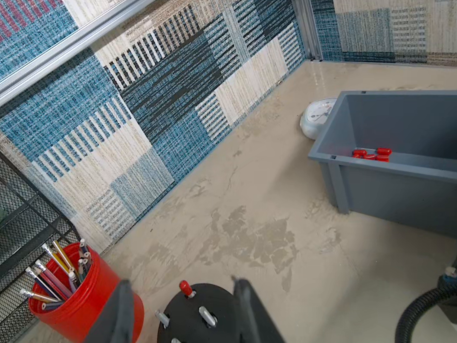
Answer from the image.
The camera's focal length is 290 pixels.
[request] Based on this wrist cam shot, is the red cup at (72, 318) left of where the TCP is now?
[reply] Yes.
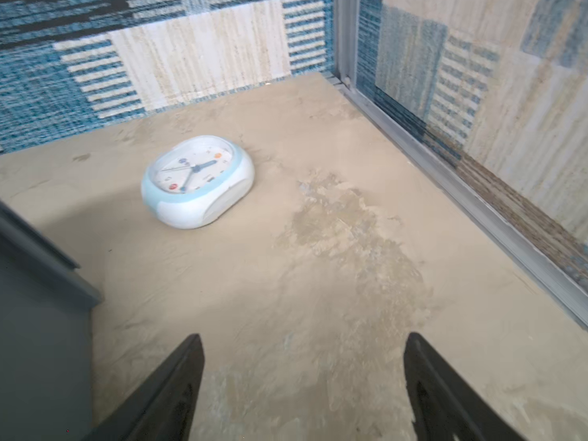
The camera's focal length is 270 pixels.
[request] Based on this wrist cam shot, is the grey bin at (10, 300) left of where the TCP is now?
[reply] Yes.
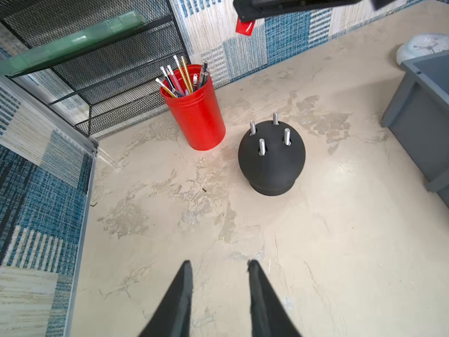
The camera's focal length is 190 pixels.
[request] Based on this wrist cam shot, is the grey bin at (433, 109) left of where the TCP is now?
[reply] No.
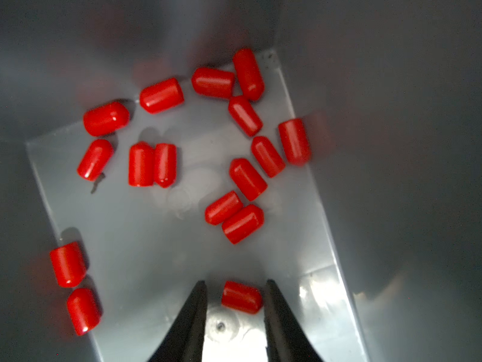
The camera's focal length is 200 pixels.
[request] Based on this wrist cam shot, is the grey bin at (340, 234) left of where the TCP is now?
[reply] No.
